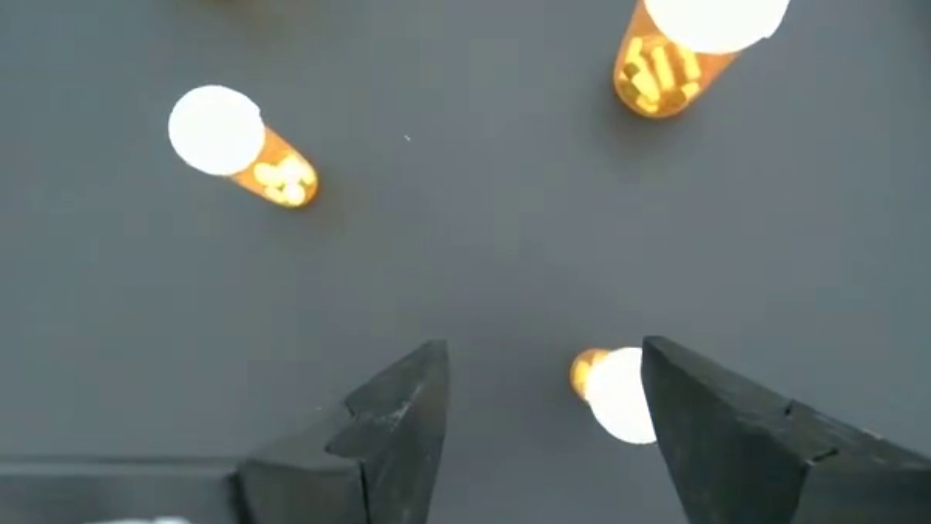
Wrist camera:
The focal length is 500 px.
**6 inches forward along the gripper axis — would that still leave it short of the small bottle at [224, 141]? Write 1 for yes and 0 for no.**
0

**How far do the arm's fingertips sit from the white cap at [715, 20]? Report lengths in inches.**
4.6 inches

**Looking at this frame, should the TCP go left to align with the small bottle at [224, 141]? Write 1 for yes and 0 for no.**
1

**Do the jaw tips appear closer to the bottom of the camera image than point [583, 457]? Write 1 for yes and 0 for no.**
0

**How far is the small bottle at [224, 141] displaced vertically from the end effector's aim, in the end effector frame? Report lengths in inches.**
1.5 inches up

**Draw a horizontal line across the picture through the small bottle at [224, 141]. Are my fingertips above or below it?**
below

